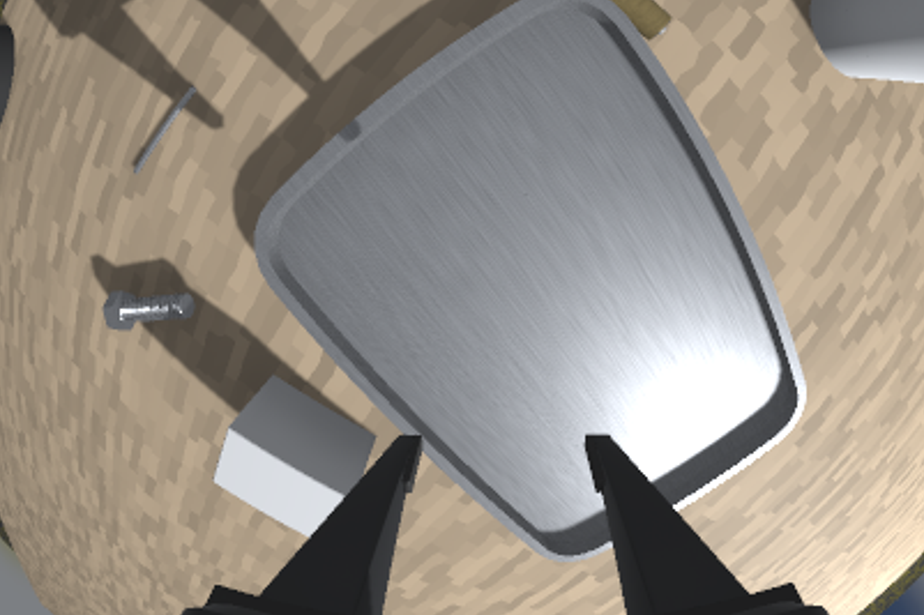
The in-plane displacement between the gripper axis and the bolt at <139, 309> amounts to 176 mm to the left and 19 mm up.
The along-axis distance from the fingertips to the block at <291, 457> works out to 28 mm.
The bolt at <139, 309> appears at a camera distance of 153 mm.
